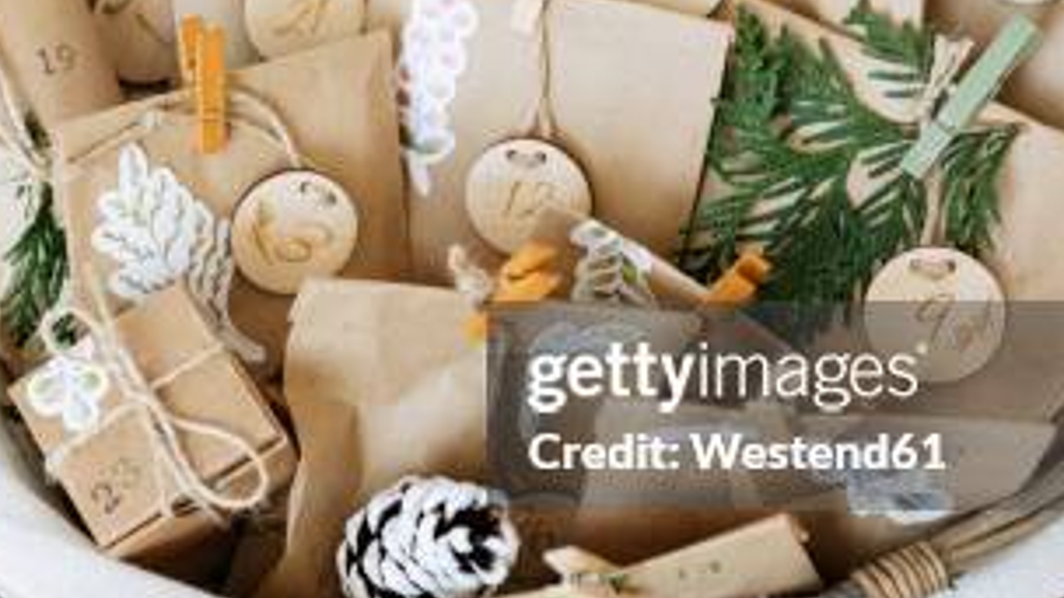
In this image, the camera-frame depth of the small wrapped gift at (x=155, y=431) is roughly 83 centimetres.
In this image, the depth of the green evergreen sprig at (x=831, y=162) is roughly 87 centimetres.
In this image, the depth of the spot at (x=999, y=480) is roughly 81 centimetres.
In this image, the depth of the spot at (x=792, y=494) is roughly 82 centimetres.
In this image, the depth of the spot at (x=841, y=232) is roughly 87 centimetres.
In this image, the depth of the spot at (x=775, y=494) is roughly 82 centimetres.
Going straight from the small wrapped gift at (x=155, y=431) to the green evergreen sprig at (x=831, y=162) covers 24 centimetres.
